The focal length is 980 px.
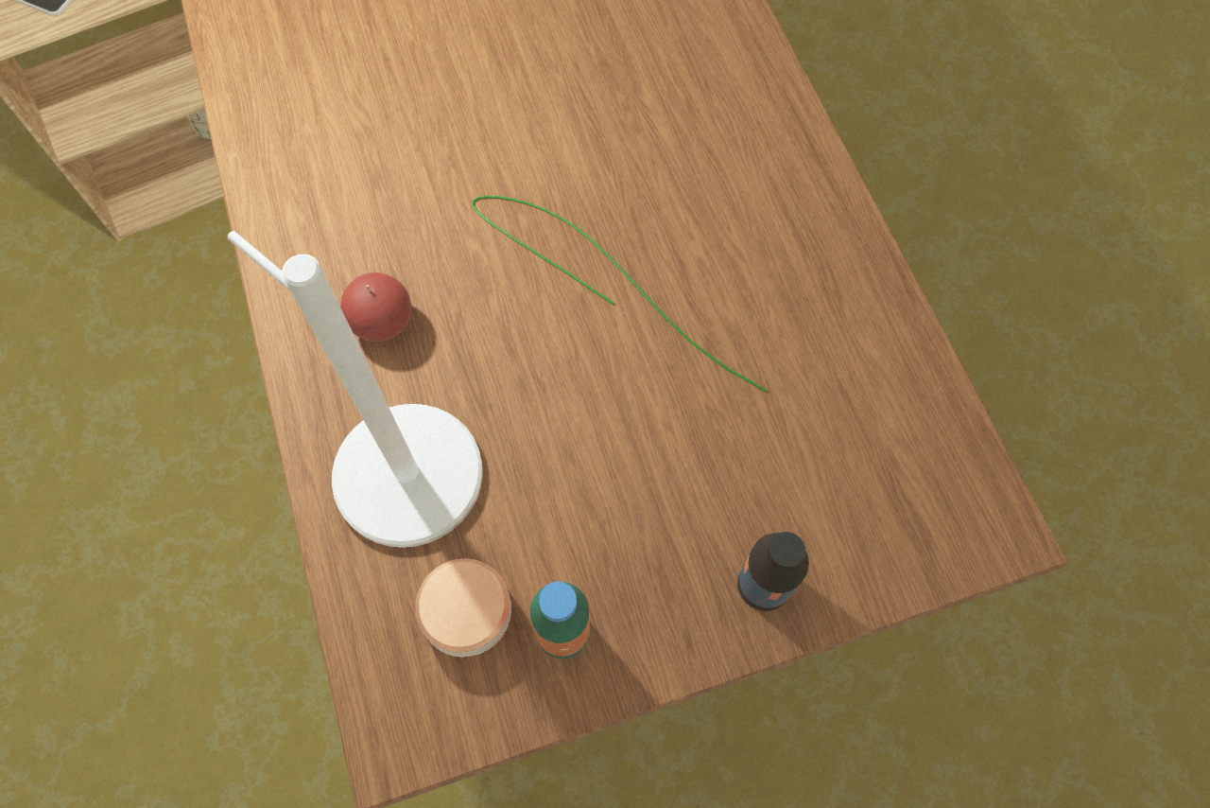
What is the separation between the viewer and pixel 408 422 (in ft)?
3.206

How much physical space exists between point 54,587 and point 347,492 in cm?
94.0

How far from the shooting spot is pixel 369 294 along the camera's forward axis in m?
0.976

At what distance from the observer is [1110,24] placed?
2101mm

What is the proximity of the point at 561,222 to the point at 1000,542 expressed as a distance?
565mm

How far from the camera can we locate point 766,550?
32.74 inches

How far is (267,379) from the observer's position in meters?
1.010

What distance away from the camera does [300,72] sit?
117.4 cm

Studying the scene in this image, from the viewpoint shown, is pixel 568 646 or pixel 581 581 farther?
pixel 581 581

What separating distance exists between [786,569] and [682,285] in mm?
367

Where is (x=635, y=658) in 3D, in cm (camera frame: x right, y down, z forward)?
(2.8, 23.3, 89.9)

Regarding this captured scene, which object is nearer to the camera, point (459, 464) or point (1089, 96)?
point (459, 464)

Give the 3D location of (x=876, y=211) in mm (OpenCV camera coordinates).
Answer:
(306, -216, 1100)

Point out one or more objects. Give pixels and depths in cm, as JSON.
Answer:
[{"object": "bottle", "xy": [773, 570], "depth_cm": 82.7}]

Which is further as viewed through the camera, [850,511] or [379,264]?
[379,264]

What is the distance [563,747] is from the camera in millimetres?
1500

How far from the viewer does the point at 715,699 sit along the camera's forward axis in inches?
60.26

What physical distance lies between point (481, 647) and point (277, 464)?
0.934m
